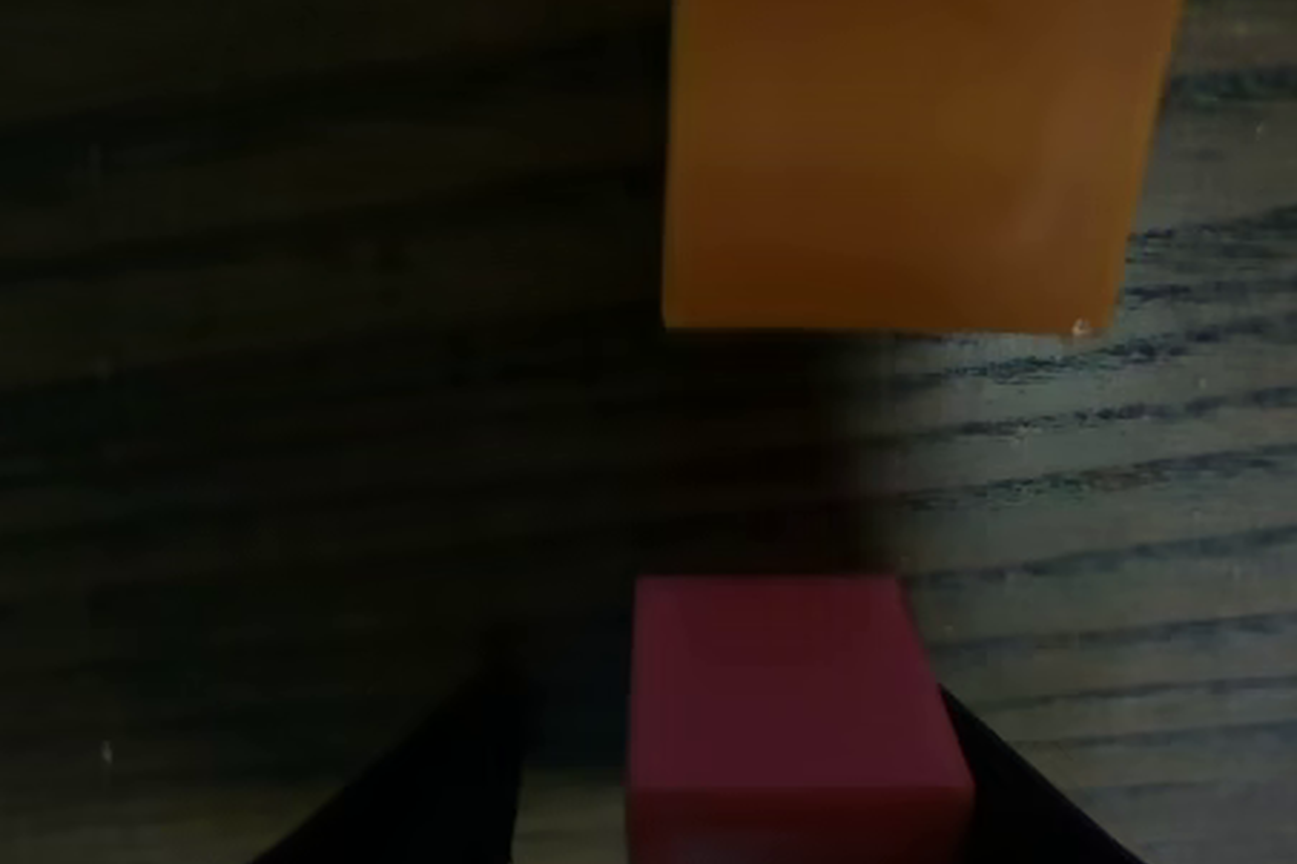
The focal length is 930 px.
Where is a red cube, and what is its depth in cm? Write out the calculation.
Pixel: (799, 767)
Edge pixels: (632, 739), (954, 739)
Size in pixels = 954 - 632 = 322 px
Real size ≈ 2.5 cm
Depth = focal length * real size / size in pixels = 930 * 2.5 / 322 = 7.2 cm
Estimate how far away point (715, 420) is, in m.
0.08
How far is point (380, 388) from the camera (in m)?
0.08
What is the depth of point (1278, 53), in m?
0.07
